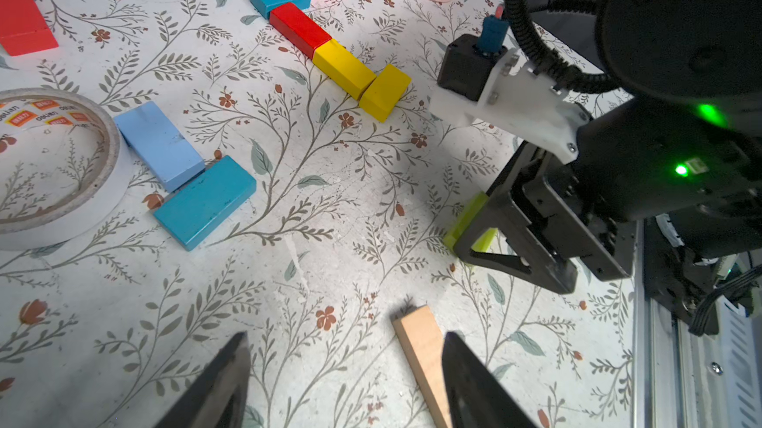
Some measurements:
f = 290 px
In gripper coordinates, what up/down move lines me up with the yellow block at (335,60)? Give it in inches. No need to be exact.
2 inches up
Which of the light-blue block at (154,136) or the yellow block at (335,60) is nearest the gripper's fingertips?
the light-blue block
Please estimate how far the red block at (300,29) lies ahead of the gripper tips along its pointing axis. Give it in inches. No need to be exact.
10 inches
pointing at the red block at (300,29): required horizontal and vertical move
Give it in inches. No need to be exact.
2 inches to the left and 3 inches up
